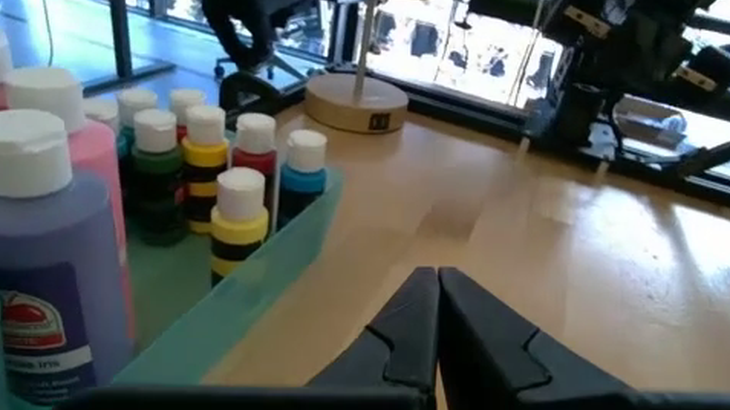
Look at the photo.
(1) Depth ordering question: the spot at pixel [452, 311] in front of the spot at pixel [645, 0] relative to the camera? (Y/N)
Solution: Y
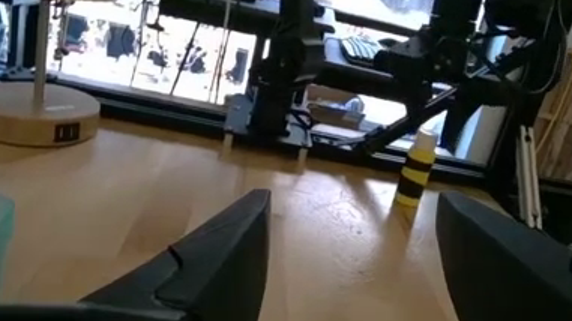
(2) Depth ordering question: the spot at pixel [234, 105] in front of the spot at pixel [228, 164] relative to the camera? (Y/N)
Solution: N
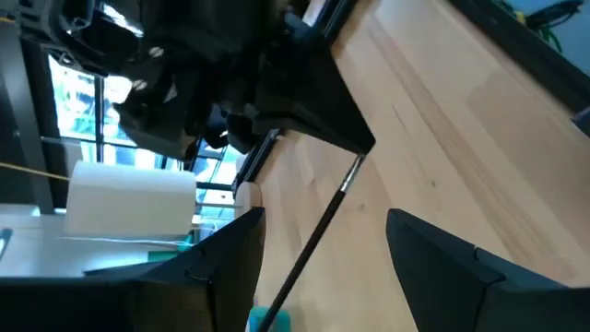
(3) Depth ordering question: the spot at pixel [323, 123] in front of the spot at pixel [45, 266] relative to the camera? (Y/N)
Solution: Y
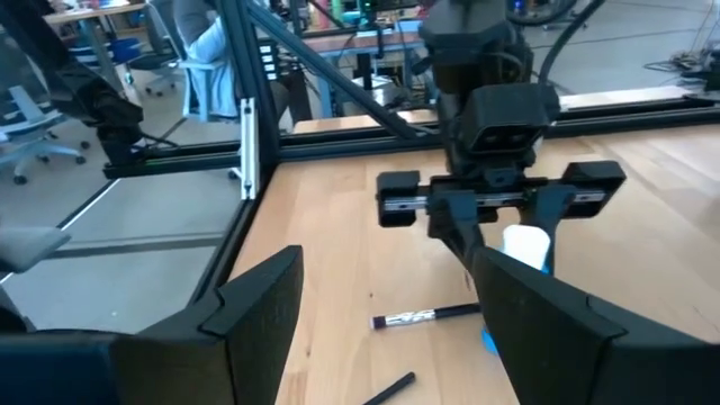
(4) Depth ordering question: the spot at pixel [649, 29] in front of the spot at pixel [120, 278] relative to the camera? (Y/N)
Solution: N
